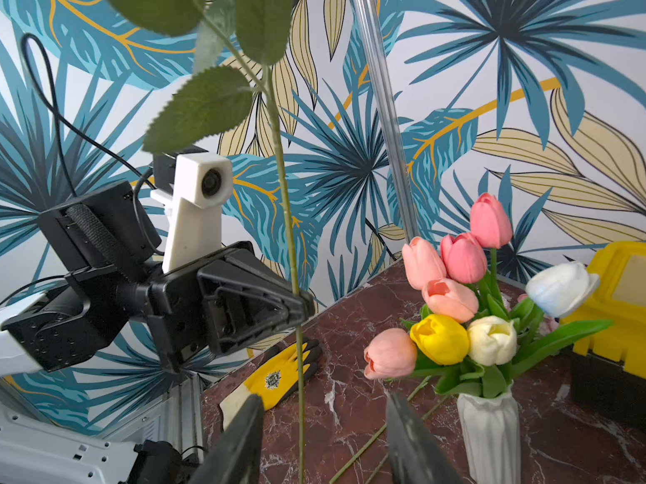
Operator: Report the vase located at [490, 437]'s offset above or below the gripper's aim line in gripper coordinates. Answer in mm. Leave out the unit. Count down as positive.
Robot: +218
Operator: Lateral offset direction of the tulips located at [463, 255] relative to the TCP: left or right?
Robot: right
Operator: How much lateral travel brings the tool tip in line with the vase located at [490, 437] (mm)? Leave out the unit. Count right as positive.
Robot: +178
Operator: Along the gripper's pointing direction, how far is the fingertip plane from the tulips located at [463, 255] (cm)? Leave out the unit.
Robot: 16
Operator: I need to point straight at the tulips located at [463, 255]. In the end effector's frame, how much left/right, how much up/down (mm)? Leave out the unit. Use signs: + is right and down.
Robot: (+121, +29)
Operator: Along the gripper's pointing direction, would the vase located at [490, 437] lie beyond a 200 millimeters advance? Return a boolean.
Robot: false
